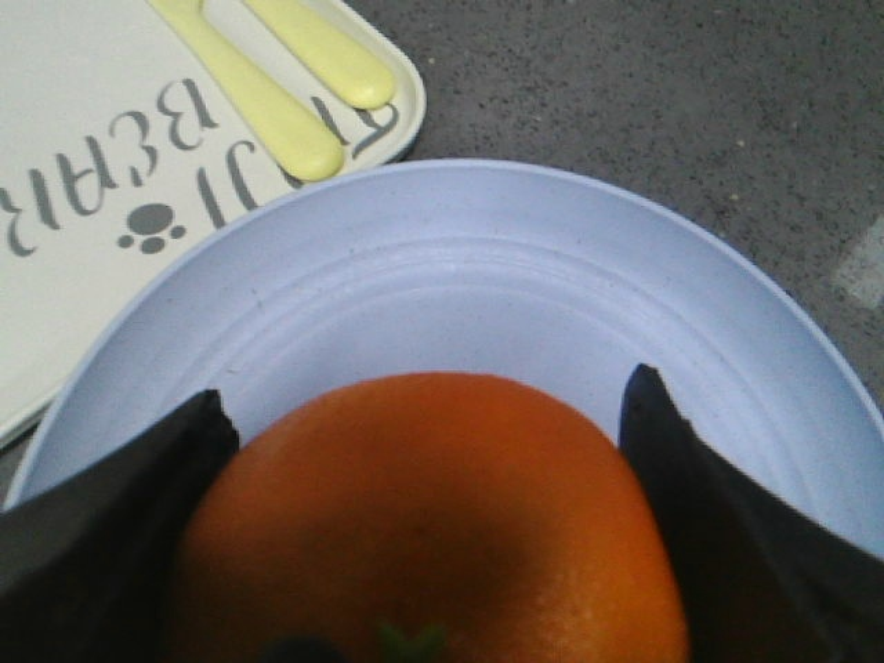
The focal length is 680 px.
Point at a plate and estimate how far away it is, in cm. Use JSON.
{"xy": [550, 279], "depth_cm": 21.8}
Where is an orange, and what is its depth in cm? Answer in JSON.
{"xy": [459, 503], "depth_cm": 8.2}
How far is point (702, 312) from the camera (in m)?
0.207
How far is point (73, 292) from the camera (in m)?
0.213
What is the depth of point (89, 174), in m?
0.232
